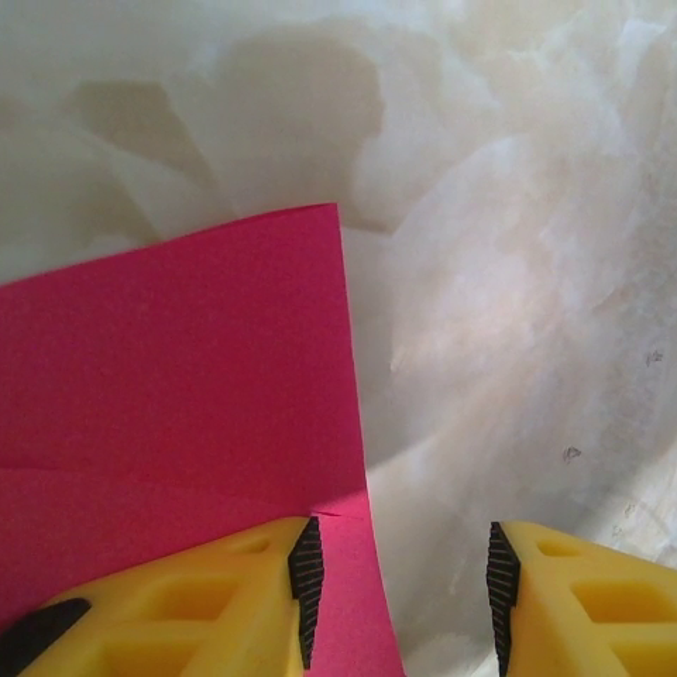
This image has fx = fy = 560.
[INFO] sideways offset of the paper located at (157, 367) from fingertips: 30 millimetres left
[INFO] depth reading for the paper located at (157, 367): 66 millimetres
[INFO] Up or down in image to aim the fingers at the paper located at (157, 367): up
